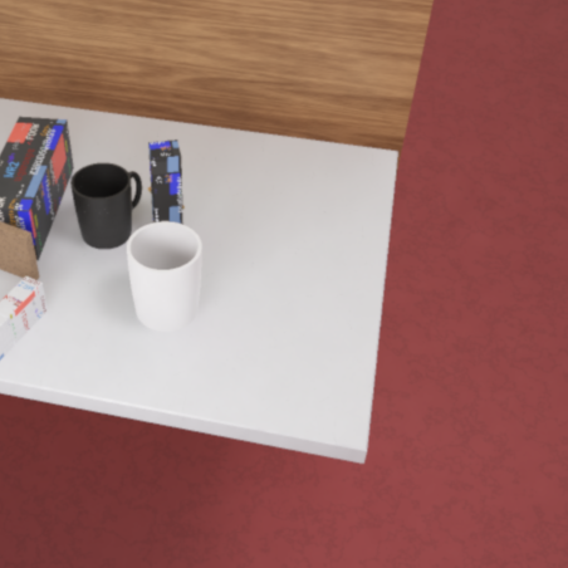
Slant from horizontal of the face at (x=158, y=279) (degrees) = 90
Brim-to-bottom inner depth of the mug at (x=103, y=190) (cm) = 9.1
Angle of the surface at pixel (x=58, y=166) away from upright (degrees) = 0
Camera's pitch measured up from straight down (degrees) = 45
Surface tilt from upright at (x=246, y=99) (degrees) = 0
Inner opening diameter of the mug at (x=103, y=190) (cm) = 7.7
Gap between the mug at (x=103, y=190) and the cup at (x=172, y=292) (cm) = 9.2
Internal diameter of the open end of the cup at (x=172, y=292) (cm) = 8.6
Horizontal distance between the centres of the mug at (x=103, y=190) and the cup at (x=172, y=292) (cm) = 18.2
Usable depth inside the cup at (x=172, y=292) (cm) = 10.7
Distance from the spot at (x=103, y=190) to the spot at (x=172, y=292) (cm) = 26.3
